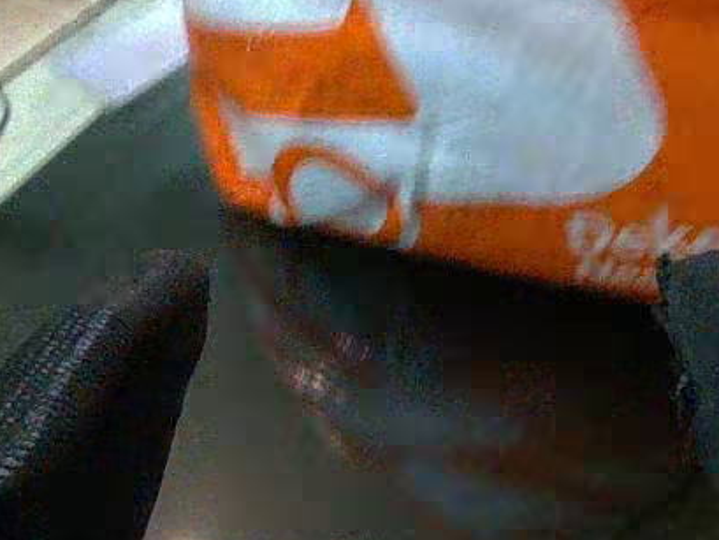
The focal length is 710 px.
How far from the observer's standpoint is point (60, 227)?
30.9 centimetres

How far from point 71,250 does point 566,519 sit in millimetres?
219

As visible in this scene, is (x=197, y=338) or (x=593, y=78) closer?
(x=197, y=338)

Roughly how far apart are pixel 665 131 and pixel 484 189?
60 mm

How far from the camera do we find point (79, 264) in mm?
298

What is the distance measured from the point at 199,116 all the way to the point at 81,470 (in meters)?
0.25

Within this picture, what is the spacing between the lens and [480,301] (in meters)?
0.28

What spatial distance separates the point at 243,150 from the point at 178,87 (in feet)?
0.33

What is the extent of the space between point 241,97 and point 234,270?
0.07 meters

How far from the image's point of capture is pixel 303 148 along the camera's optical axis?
25.4cm

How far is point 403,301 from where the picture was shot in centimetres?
28.3

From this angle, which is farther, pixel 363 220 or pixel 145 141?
pixel 145 141

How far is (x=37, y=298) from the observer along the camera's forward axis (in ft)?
0.95

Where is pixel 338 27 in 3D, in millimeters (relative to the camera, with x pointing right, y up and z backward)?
(-6, 73, -209)

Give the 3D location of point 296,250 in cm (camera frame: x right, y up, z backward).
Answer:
(-2.6, 0.8, -29.8)

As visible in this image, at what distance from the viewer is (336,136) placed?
24.1cm

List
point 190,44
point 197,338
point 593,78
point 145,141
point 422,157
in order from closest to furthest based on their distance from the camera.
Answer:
point 197,338 < point 593,78 < point 422,157 < point 190,44 < point 145,141

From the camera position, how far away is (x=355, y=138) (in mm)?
236

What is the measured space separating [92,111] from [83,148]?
0.080ft

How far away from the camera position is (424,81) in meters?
0.21

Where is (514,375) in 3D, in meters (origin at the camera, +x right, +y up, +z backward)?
(0.057, -0.039, -0.264)

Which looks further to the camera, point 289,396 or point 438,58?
point 289,396

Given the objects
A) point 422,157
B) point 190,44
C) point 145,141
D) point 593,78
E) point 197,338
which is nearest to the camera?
point 197,338
